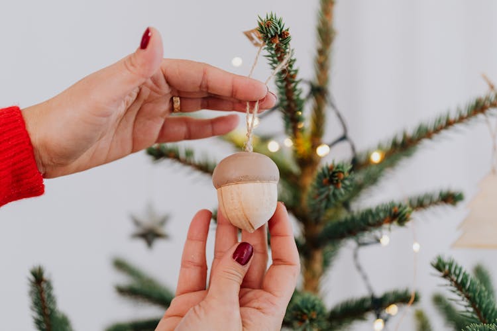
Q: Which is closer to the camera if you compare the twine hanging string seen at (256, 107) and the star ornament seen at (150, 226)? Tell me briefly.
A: Closer: the twine hanging string
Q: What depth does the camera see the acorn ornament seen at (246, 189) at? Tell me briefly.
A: Roughly 448 millimetres.
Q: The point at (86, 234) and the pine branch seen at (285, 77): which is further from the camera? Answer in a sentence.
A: The point at (86, 234) is the farther one.
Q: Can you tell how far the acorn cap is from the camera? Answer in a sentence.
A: It's about 449 millimetres away.
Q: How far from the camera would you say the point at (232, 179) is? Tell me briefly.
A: Looks like 451 millimetres.
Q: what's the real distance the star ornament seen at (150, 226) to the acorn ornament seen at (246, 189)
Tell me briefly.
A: About 379 millimetres.
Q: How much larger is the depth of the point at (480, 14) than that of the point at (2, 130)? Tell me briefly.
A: 392 millimetres farther.
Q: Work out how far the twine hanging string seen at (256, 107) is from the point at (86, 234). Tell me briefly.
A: 492 millimetres
